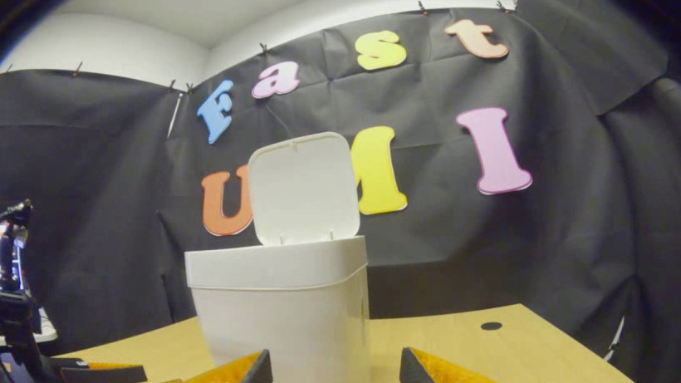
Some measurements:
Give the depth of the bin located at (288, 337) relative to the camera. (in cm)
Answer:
21.1
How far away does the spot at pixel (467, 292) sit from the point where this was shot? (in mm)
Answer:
637
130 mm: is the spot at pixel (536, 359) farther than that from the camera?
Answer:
yep
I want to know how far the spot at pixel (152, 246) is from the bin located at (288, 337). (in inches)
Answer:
44.3
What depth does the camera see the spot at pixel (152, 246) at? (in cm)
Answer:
97.8
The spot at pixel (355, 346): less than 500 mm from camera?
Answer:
yep
